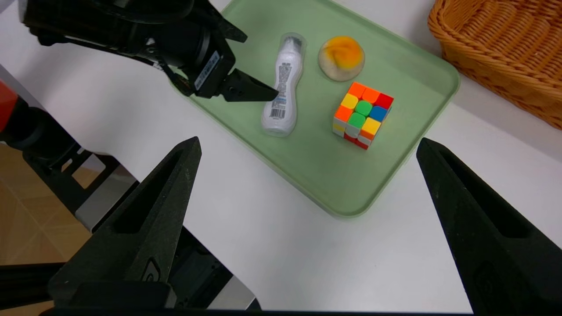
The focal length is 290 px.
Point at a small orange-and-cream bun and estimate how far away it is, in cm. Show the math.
Pixel: (340, 55)
Endpoints: (325, 42), (357, 74)
Apparent size = sqrt((357 - 325)^2 + (74 - 42)^2) = 45 px
Actual size: about 6.4 cm
Distance = focal length * actual size / apparent size = 290 * 6.4 / 45 = 41.2 cm
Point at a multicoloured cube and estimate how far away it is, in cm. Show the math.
Pixel: (365, 104)
Endpoints: (347, 139), (374, 89)
Apparent size = sqrt((374 - 347)^2 + (139 - 89)^2) = 57 px
Actual size: about 7.2 cm
Distance = focal length * actual size / apparent size = 290 * 7.2 / 57 = 36.6 cm
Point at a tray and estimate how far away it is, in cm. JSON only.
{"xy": [340, 174], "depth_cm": 38.8}
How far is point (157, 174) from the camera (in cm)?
9.4
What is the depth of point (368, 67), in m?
0.425
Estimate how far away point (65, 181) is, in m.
0.576
